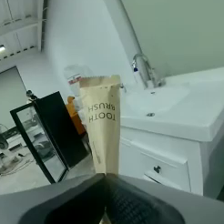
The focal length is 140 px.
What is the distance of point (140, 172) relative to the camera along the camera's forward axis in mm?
733

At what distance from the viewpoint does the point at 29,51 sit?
3.892 metres

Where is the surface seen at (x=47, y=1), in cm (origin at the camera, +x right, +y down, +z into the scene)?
(-118.3, -202.7, 195.3)

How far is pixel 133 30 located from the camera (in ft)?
3.564

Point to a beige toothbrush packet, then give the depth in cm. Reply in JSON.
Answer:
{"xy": [100, 122], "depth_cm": 12.6}

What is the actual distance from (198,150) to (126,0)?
4.038 ft

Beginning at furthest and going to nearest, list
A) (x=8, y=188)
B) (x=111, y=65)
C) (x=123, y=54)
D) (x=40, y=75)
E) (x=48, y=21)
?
(x=40, y=75) → (x=48, y=21) → (x=8, y=188) → (x=111, y=65) → (x=123, y=54)

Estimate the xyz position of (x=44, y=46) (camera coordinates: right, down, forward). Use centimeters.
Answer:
(-202.7, -195.7, 365.6)

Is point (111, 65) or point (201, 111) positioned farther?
point (111, 65)

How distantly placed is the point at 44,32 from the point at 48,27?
1.827 feet

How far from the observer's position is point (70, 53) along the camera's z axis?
2.105m

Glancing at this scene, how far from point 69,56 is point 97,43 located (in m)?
1.045

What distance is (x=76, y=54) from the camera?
191.4 centimetres

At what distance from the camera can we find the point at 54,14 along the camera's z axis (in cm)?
199.0

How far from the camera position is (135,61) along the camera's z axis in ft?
2.630

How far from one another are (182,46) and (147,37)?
32.2 cm

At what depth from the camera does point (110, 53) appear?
4.097ft

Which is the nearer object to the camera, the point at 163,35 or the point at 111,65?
the point at 163,35
